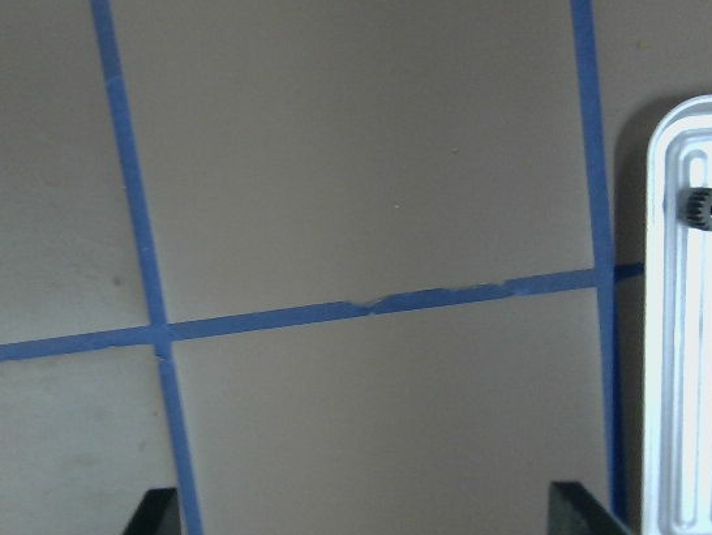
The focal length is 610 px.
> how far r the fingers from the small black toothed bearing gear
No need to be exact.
10 inches.
